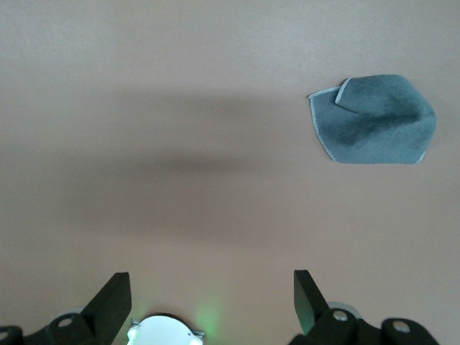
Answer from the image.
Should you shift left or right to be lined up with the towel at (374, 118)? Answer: Right.
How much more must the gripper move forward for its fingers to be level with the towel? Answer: 291 mm.
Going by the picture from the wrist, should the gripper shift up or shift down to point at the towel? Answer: Up, toward the towel.
